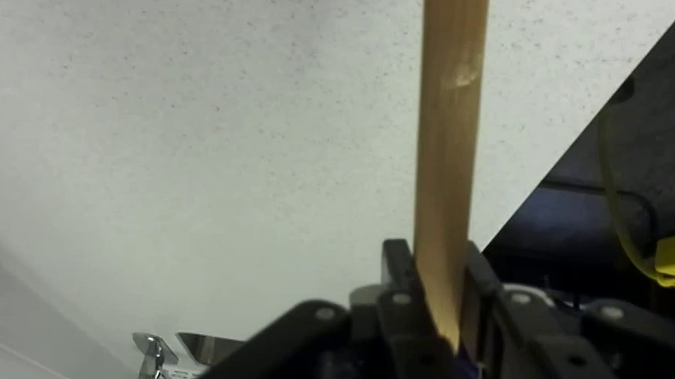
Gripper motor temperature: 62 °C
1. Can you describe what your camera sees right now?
My dark gripper is at the bottom of the view, with a long, light-brown wooden piece between its fingers. Behind it is a pale, speckled surface, with some shiny metal items at the lower left. Past the surface's edge on the right is a darker area with a yellow cable and a yellow object.
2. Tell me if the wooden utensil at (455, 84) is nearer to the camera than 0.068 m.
No
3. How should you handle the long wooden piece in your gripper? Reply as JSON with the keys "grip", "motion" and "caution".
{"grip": "firm but not crushing", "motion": "slow and steady", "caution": "keep the long free end from hitting things nearby"}
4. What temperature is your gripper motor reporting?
62 °C
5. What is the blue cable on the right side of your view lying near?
The cable there is yellow, not blue; it's near a yellow object.
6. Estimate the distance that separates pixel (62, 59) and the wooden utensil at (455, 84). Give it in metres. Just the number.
0.316
